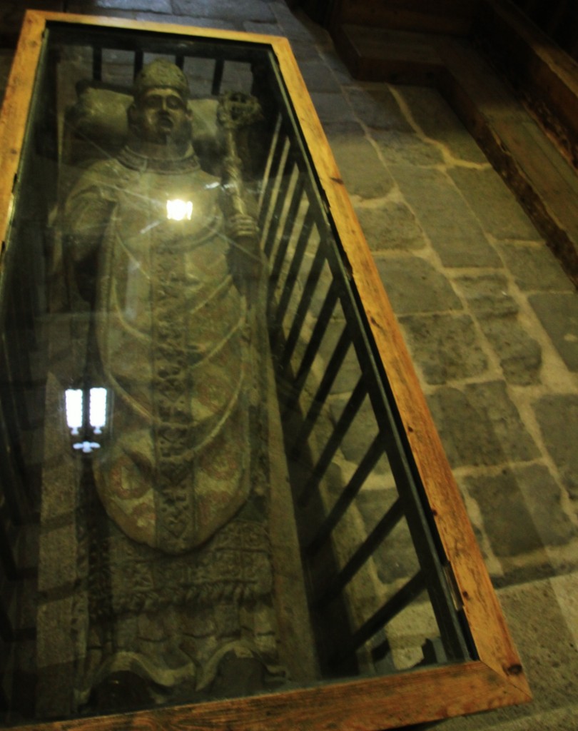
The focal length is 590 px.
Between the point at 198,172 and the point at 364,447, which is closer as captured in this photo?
the point at 364,447

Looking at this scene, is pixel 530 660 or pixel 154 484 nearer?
pixel 154 484

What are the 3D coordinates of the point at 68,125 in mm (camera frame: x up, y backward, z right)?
(823, -2031, -755)

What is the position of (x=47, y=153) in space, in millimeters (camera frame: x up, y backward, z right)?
(653, -1823, -743)

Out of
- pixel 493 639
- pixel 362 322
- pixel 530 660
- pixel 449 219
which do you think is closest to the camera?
pixel 493 639

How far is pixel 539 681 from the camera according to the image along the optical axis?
67.2 inches

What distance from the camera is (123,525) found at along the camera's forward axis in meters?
1.36

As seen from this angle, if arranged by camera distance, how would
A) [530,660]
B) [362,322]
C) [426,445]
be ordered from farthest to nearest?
[530,660], [362,322], [426,445]

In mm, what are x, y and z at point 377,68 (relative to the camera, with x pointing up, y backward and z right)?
(1917, -3822, 573)

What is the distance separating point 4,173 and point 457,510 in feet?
4.40

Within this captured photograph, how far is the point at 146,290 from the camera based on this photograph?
173cm

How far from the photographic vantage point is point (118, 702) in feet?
3.09

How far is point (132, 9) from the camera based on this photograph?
3723 millimetres

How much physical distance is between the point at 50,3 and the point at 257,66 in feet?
5.83

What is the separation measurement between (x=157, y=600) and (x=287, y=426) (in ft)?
1.84

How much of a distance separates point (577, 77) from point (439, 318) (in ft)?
6.37

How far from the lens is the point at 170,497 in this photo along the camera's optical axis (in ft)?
4.58

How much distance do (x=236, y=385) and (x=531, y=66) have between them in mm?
3229

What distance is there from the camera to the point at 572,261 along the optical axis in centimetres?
291

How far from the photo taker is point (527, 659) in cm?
174

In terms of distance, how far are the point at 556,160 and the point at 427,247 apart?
3.52 feet

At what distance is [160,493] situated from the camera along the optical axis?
1400 millimetres

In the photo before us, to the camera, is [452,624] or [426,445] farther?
[426,445]
